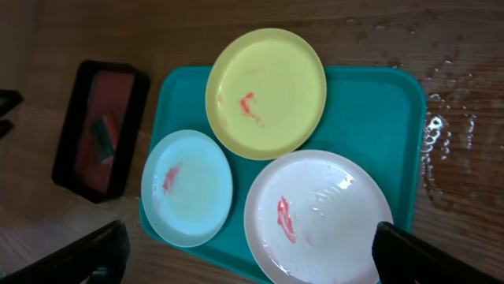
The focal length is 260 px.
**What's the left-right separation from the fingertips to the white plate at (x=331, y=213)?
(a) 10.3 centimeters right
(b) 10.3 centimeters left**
(a) 10.3 centimeters right

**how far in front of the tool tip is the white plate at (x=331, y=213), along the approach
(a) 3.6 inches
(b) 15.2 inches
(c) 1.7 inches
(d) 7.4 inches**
(d) 7.4 inches

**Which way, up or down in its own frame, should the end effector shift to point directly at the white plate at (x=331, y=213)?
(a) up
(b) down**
(b) down

